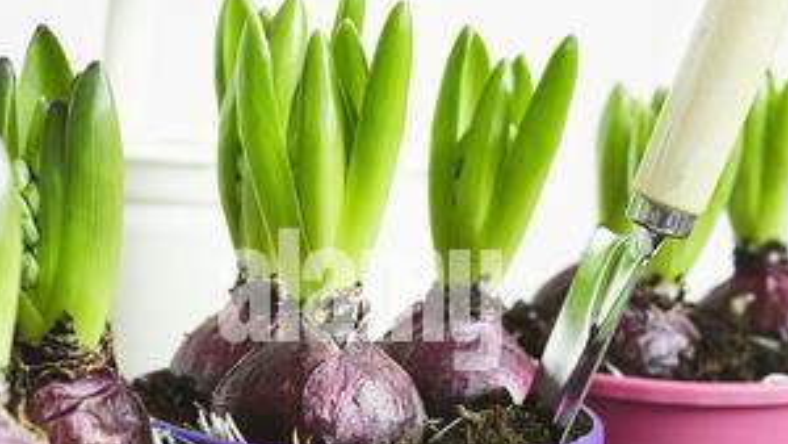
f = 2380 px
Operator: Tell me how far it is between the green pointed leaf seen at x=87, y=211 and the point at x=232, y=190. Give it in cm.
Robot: Estimated: 11.6 centimeters.
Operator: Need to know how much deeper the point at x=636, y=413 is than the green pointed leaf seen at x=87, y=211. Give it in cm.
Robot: Approximately 17.5 centimeters.
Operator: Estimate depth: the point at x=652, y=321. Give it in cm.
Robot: Somewhere near 88.1 centimeters.
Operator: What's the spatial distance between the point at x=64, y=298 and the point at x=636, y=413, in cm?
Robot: About 25.2 centimeters apart.
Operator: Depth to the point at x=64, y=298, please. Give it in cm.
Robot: About 69.7 centimeters.
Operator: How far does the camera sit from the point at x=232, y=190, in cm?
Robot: It's about 79.5 centimeters away.
